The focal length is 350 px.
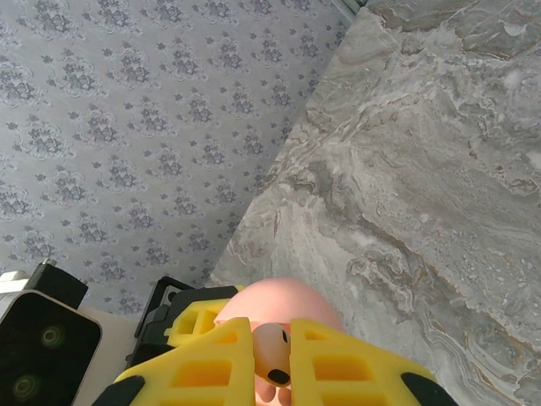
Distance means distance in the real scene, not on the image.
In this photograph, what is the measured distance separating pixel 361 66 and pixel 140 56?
0.38 metres

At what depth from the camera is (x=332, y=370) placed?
2.83 inches

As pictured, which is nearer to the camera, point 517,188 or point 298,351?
point 298,351

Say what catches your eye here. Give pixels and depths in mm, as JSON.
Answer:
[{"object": "case lid", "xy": [280, 298], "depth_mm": 107}]

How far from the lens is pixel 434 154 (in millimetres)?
400

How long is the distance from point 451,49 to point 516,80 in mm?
115

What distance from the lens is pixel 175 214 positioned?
2.253 ft

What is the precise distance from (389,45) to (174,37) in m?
0.36

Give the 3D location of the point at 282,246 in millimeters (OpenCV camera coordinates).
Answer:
(19, 69, 550)

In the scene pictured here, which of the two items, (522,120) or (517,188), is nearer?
(517,188)

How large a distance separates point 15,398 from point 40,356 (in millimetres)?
15

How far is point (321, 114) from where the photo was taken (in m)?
0.62

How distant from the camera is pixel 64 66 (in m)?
0.54

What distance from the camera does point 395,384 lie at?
5.9 centimetres

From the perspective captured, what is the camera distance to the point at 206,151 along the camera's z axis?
679mm

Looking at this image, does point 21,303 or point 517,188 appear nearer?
point 21,303

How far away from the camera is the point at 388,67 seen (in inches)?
20.91

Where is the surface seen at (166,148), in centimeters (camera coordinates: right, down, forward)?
(-19.4, -10.2, 64.4)
